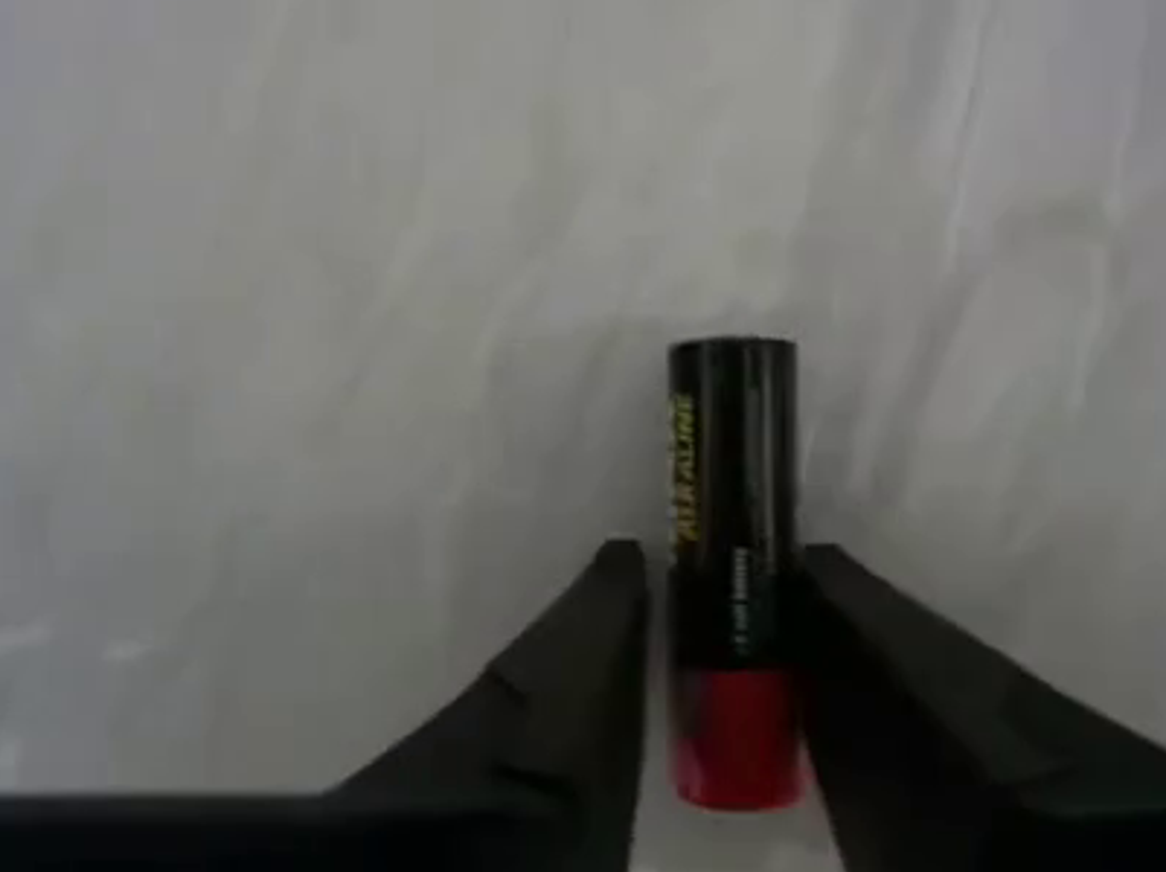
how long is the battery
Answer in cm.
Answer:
5 cm.
